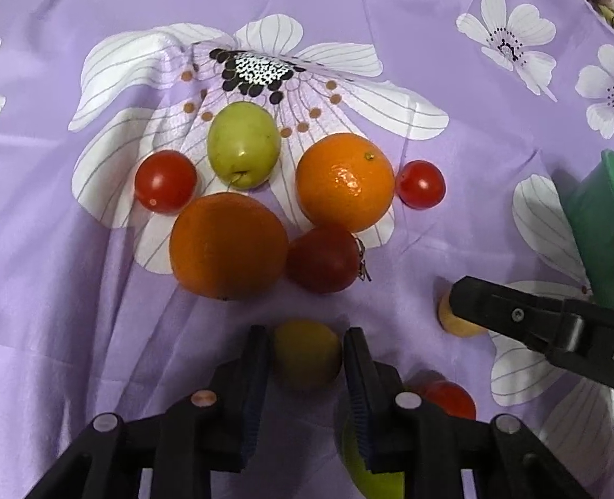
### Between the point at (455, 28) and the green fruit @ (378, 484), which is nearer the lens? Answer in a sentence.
Of the point at (455, 28) and the green fruit @ (378, 484), the one nearer the lens is the green fruit @ (378, 484).

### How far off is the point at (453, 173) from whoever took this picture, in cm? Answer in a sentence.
In this image, the depth of the point at (453, 173) is roughly 19.1 centimetres.

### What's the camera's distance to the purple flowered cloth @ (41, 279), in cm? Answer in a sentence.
From the lens, the purple flowered cloth @ (41, 279) is about 8.3 centimetres away.

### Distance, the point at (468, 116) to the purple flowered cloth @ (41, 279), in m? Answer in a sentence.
The distance separating the point at (468, 116) and the purple flowered cloth @ (41, 279) is roughly 0.288 metres.

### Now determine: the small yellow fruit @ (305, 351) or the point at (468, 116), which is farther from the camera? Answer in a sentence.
Given the small yellow fruit @ (305, 351) and the point at (468, 116), the farther one from the lens is the point at (468, 116).

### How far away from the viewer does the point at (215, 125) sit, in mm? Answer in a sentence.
The point at (215, 125) appears at a camera distance of 137 millimetres.

